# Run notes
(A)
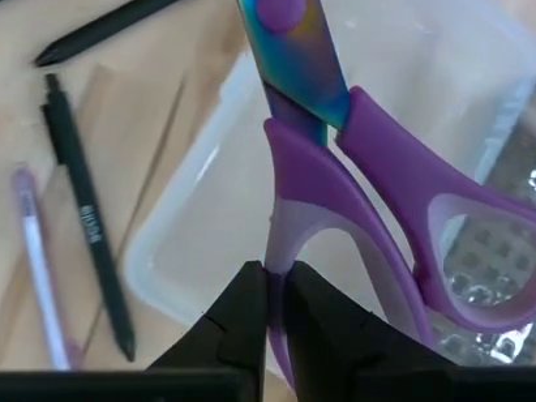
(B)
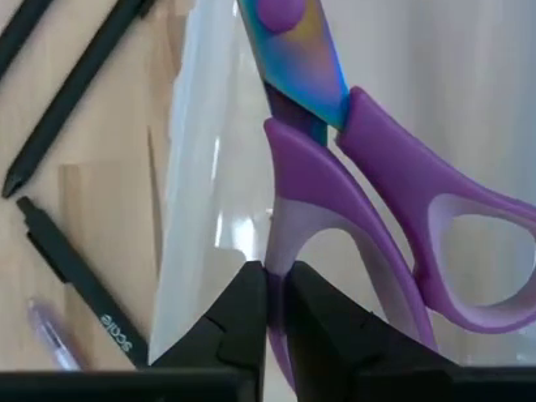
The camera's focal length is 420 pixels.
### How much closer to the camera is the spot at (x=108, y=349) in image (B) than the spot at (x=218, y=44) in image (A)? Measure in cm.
4.3 centimeters

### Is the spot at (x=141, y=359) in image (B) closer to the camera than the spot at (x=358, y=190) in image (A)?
No

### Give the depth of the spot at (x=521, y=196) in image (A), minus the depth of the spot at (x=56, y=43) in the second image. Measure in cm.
7.7 centimeters

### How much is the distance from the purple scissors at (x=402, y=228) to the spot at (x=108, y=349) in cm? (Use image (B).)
14.6 centimeters

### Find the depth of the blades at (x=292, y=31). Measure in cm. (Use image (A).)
8.4 centimeters

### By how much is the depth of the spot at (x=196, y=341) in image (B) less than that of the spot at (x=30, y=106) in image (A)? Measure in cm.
13.7 centimeters

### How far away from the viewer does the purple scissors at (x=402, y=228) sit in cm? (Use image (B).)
10.0 centimeters

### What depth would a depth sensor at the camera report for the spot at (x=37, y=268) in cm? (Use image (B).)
18.8 centimeters

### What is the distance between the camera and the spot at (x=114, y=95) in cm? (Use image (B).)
19.3 centimeters

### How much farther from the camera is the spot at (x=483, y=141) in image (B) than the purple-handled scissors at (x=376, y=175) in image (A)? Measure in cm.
8.9 centimeters

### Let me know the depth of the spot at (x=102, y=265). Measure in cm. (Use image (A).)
20.3 centimeters

